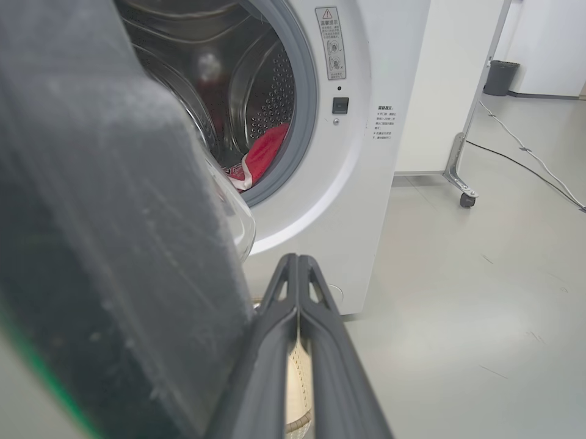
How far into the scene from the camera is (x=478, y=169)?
4.702 feet

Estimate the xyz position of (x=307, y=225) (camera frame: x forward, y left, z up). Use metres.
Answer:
(0.478, -0.023, -0.011)

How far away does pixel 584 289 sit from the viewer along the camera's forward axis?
2.484ft

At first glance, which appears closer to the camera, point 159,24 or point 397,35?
point 397,35

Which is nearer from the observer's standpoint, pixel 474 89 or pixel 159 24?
pixel 159 24

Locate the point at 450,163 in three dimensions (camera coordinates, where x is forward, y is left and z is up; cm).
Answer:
(119.2, -63.8, 22.9)

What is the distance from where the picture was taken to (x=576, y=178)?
4.530ft

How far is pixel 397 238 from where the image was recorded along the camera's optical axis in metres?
0.937

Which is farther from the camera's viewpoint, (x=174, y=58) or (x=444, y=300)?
(x=444, y=300)

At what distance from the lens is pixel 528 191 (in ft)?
4.072

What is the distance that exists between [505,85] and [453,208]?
260.6 cm

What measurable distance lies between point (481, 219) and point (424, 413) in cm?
79.5

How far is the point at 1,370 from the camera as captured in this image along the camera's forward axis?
1.810ft

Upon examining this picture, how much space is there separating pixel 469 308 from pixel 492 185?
82.7 centimetres

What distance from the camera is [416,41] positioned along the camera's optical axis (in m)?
0.352

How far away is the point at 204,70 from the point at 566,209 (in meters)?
1.394

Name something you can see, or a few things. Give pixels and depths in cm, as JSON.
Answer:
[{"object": "dark bin", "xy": [502, 76], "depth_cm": 278.9}]

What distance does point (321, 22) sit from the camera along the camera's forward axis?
1.135ft
